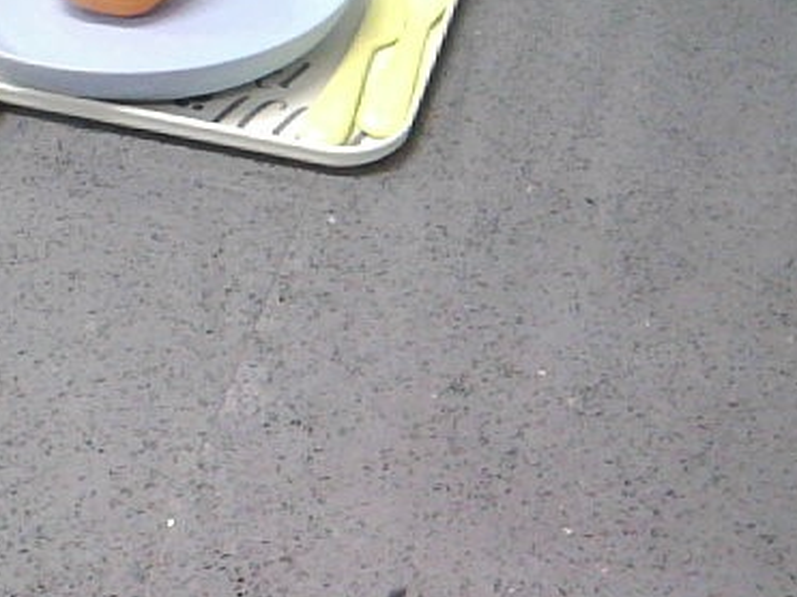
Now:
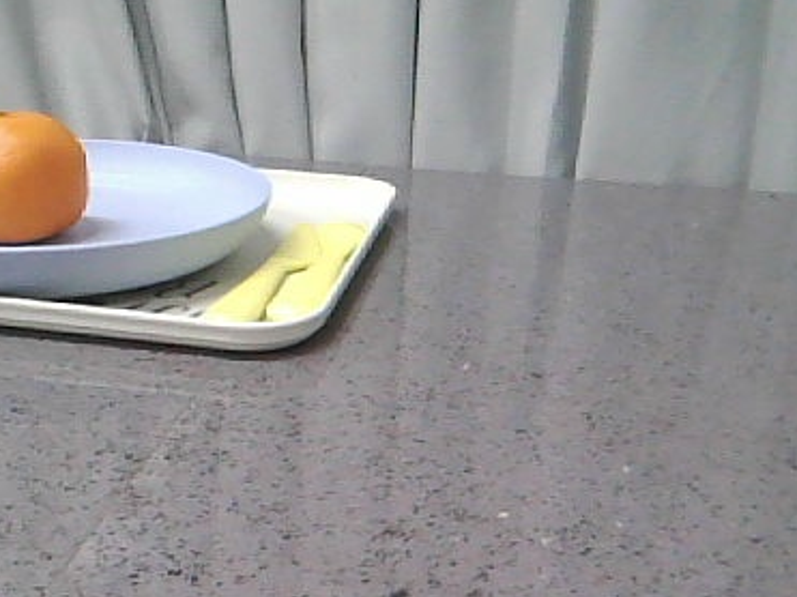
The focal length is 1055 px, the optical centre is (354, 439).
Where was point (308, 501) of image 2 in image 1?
[392, 352]
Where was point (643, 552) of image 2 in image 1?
[643, 415]
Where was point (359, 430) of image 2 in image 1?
[435, 270]
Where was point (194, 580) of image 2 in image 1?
[310, 431]
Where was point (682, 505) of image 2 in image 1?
[684, 365]
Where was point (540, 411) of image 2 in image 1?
[587, 249]
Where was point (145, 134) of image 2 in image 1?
out of view
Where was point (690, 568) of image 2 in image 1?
[677, 431]
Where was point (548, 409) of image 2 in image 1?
[595, 246]
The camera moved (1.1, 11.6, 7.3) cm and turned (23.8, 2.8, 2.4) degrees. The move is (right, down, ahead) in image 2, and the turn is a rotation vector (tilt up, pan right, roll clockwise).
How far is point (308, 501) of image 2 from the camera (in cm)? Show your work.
In image 1: (392, 352)
Lens distortion: small
With the camera's turn undone = (392, 352) rotated by (-23.8, -2.8, -2.4) degrees = (346, 803)
Disparity in y = 803 - 501 = 302 px
Pixels from centre = 803 - 439 = 364 px
Depth = (focal length * move down - pixels from centre * move ahead) / disparity = (1055 * 11.6 - 364 * 7.3) / 302 = (12238 - 2657.2) / 302 = 9580.8 / 302 = 31.7 cm
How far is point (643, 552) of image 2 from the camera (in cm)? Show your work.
In image 1: (643, 415)
Lens distortion: small
With the camera's turn undone = (643, 415) rotated by (-23.8, -2.8, -2.4) degrees = (616, 861)
Disparity in y = 861 - 552 = 309 px
Pixels from centre = 861 - 439 = 422 px
Depth = (focal length * move down - pixels from centre * move ahead) / disparity = (1055 * 11.6 - 422 * 7.3) / 309 = (12238 - 3080.6) / 309 = 9157.4 / 309 = 29.6 cm
